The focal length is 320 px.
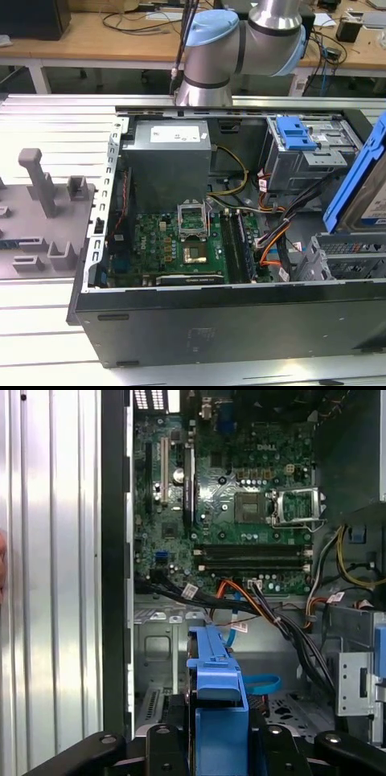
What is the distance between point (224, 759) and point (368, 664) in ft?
0.76

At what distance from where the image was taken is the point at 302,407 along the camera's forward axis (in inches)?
14.16

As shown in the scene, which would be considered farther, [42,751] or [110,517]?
[42,751]

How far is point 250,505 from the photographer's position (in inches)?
17.23

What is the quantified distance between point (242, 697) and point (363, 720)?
24.9 centimetres

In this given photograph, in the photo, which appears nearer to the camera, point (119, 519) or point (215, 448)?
point (119, 519)

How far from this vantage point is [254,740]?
0.391 ft

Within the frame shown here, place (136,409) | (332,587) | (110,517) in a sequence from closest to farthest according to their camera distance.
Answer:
(110,517), (136,409), (332,587)

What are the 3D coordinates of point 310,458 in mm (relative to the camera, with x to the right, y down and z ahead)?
(162, -172, 440)

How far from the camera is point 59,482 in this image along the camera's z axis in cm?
44.9

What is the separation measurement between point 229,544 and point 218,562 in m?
0.03

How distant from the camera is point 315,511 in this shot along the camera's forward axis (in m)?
0.42

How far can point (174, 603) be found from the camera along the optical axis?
441 mm

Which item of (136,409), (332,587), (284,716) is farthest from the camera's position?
(332,587)

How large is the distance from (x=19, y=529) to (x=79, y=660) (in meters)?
0.20

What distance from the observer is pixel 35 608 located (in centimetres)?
44.8

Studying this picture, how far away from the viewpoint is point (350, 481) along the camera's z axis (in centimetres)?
35.6

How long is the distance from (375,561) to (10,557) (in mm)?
519

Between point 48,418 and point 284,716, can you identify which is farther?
point 48,418

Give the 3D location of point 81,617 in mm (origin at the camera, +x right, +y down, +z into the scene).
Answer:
(-158, 50, 453)

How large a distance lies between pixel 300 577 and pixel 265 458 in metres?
0.17

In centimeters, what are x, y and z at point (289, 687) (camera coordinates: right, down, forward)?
(14.0, 15.2, 46.0)

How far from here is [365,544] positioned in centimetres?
45.4
